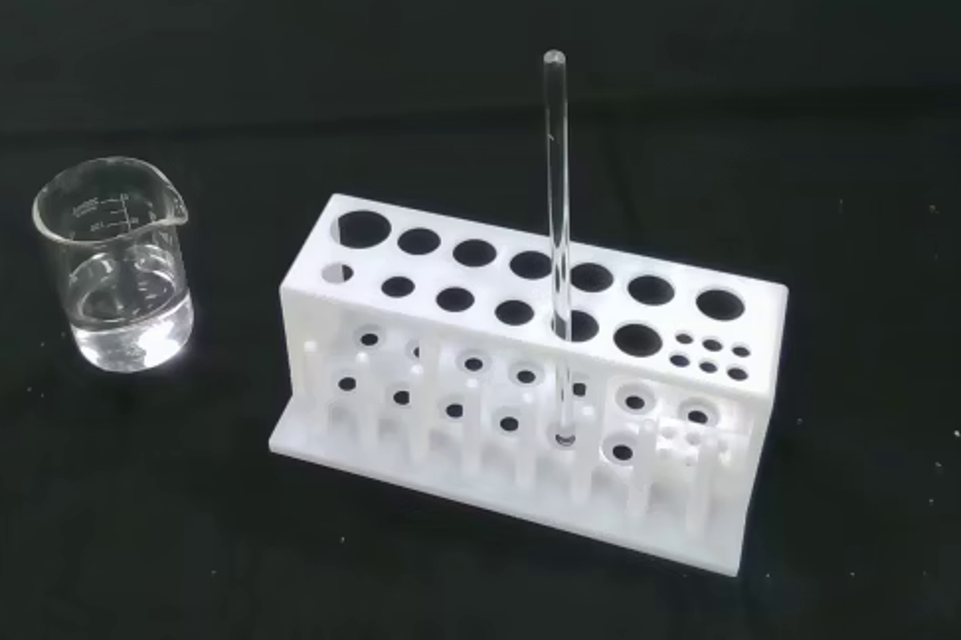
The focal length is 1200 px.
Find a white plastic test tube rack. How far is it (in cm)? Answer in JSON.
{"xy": [426, 354], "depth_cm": 56.3}
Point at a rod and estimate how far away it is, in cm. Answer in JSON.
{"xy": [552, 62], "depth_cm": 43.6}
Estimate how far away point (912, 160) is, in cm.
76.3
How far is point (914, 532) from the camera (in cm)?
56.3
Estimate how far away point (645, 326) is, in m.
0.546
